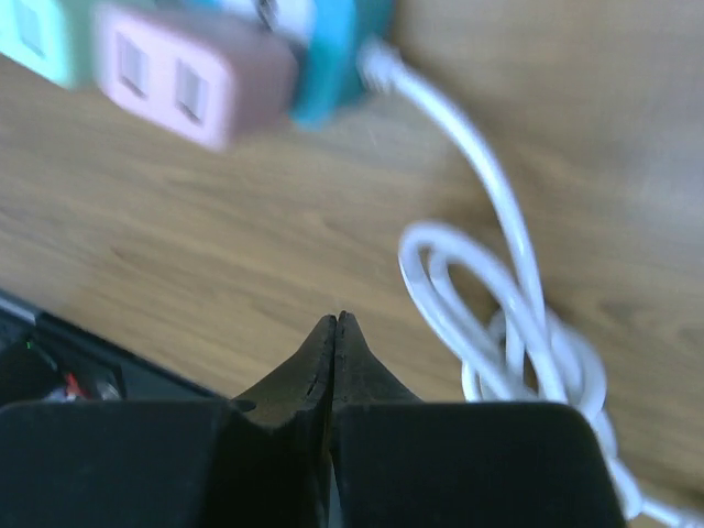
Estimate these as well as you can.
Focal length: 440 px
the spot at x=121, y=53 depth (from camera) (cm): 11.2
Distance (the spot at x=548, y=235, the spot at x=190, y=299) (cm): 22.4
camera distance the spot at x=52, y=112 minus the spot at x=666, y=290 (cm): 8.4
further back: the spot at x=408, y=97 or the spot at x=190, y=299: spot at x=190, y=299
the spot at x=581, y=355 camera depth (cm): 17.6
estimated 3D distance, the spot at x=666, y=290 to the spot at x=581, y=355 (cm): 4.0
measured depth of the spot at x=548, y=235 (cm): 17.2
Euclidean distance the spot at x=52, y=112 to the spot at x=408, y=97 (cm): 21.4
